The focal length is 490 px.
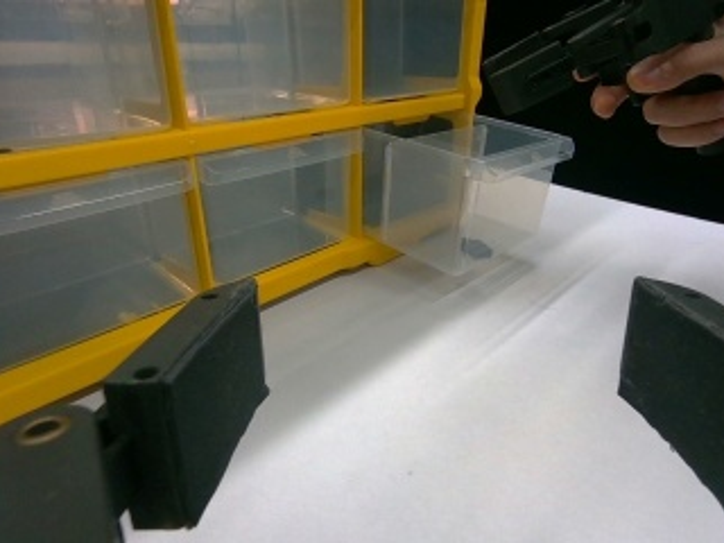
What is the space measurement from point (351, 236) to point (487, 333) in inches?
4.95

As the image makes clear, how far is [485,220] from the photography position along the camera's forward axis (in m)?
0.316

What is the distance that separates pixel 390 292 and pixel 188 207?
0.478 feet

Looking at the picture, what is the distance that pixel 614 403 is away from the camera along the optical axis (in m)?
0.250

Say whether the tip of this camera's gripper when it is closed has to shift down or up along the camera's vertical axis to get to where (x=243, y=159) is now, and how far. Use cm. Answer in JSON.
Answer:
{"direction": "up", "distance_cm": 6.8}

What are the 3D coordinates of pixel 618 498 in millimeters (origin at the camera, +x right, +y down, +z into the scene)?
(109, 97, 198)

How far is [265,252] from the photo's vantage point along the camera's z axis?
0.322m

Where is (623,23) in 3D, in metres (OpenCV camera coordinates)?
(0.125, -0.118, 0.223)

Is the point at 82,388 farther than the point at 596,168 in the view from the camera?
No

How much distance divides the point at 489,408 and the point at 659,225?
353 millimetres

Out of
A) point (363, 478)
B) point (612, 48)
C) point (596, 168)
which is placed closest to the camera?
point (363, 478)

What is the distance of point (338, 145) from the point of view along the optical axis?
0.316m

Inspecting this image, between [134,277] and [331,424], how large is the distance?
12.8cm

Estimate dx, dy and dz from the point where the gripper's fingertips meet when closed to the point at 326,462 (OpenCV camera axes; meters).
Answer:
(-0.035, 0.076, 0.104)

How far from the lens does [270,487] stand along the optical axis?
20.6cm

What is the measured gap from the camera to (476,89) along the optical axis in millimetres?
401

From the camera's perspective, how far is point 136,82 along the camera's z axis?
0.234 metres

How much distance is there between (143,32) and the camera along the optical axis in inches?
9.06

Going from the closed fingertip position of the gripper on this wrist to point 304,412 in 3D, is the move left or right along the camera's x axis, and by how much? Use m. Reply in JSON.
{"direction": "left", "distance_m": 0.047}

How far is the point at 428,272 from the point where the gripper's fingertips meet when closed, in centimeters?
26.7

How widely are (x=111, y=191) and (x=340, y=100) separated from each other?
0.504 ft

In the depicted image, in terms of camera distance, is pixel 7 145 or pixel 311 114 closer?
pixel 7 145

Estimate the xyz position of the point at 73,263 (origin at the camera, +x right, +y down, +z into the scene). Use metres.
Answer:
(-0.135, -0.004, 0.243)

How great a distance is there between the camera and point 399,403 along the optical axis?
25.0 centimetres

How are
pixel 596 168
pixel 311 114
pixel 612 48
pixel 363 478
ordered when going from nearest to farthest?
pixel 363 478
pixel 612 48
pixel 311 114
pixel 596 168

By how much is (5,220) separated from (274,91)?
14.9 cm

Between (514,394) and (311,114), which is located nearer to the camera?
(514,394)
